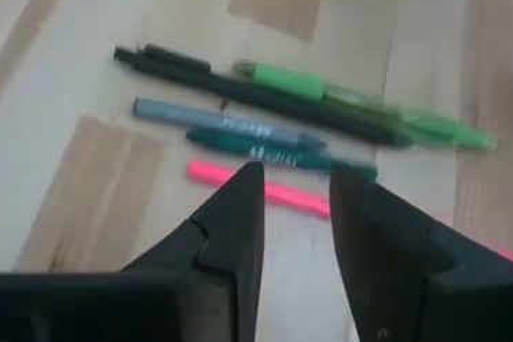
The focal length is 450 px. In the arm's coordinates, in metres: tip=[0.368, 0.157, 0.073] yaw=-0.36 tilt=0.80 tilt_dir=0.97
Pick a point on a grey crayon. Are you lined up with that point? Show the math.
Grey crayon: at (149, 109)
Spot straight below the gripper: (228, 231)
Offset right in the image ≈ -0.037 m
Offset up in the image ≈ 0.050 m
Image right, in the arm's axes = (cos(yaw), sin(yaw)) = (cos(-0.36), sin(-0.36)) = (0.936, -0.352)
Image up, in the arm's axes = (-sin(yaw), cos(yaw)) = (0.352, 0.936)
Move = offset right * image right + offset up * image up = -0.037 * (0.936, -0.352) + 0.050 * (0.352, 0.936) = (-0.017, 0.060) m
Target = tip + move = (0.368, 0.157) + (-0.017, 0.060) = (0.351, 0.217) m
Distance to move = sqrt((-0.017)^2 + 0.060^2) = 0.062 m
Lined up (within 0.02 m)? 0.062 >= 0.02, so no
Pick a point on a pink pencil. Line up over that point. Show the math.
Pink pencil: at (207, 174)
Spot straight below the gripper: (228, 231)
Offset right in the image ≈ -0.010 m
Offset up in the image ≈ 0.023 m
Image right, in the arm's axes = (cos(yaw), sin(yaw)) = (cos(-0.36), sin(-0.36)) = (0.936, -0.352)
Image up, in the arm's axes = (-sin(yaw), cos(yaw)) = (0.352, 0.936)
Move = offset right * image right + offset up * image up = -0.010 * (0.936, -0.352) + 0.023 * (0.352, 0.936) = (-0.001, 0.025) m
Target = tip + move = (0.368, 0.157) + (-0.001, 0.025) = (0.367, 0.182) m
Distance to move = sqrt((-0.001)^2 + 0.025^2) = 0.025 m
Lined up before moving (within 0.02 m)? 0.025 >= 0.02, so no
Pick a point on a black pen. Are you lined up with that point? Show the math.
Black pen: at (242, 92)
Spot straight below the gripper: (228, 231)
Offset right in the image ≈ 0.004 m
Offset up in the image ≈ 0.063 m
Image right, in the arm's axes = (cos(yaw), sin(yaw)) = (cos(-0.36), sin(-0.36)) = (0.936, -0.352)
Image up, in the arm's axes = (-sin(yaw), cos(yaw)) = (0.352, 0.936)
Move = offset right * image right + offset up * image up = 0.004 * (0.936, -0.352) + 0.063 * (0.352, 0.936) = (0.026, 0.058) m
Target = tip + move = (0.368, 0.157) + (0.026, 0.058) = (0.394, 0.215) m
Distance to move = sqrt(0.026^2 + 0.058^2) = 0.064 m
Lined up (within 0.02 m)? 0.064 >= 0.02, so no
